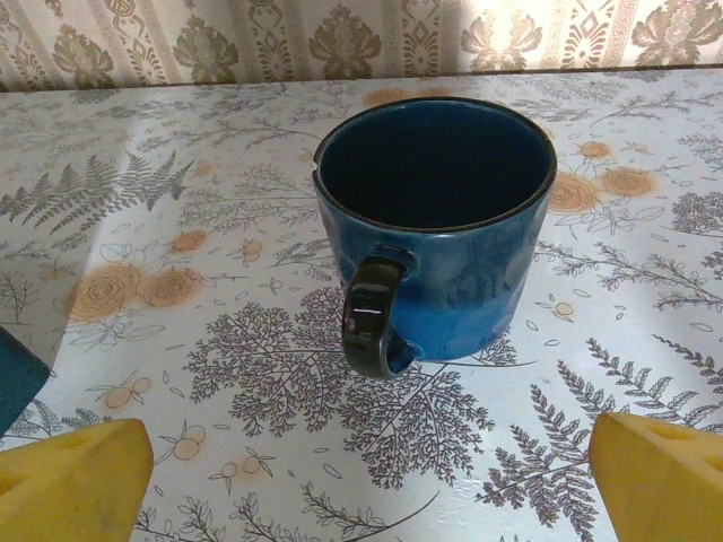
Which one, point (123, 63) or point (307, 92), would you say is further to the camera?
point (123, 63)

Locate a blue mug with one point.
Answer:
[435, 226]

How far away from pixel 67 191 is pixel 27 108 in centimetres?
19.8

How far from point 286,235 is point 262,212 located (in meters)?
0.031

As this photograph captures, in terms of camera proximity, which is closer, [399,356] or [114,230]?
[399,356]

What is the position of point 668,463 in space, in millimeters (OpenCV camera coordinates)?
(49, 31, 71)

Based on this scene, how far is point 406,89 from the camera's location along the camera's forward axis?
39.1 cm

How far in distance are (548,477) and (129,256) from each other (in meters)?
0.257

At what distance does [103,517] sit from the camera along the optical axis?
0.258 feet

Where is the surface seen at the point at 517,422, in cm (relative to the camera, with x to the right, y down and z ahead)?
(6.2, 6.2, 17.8)

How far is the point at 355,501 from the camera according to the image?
6.47 inches

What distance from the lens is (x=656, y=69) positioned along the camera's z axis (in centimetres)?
38.2

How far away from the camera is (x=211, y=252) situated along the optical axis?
0.880 ft

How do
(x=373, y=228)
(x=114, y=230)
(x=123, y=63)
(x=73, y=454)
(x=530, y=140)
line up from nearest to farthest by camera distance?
(x=73, y=454), (x=373, y=228), (x=530, y=140), (x=114, y=230), (x=123, y=63)

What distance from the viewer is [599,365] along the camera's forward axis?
0.629ft

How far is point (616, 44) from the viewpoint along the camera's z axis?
1.241 ft

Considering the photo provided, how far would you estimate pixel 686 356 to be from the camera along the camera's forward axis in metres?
0.191

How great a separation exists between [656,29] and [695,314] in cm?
29.0
